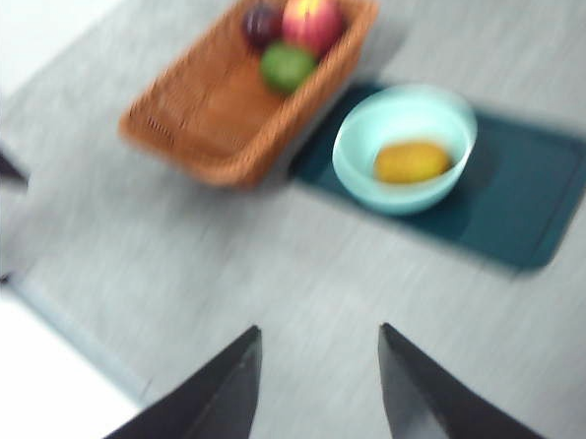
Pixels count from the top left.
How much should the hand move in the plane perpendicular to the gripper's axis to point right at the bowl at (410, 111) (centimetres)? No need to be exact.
9 centimeters right, 3 centimeters up
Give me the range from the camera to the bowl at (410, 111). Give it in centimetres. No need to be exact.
43 centimeters
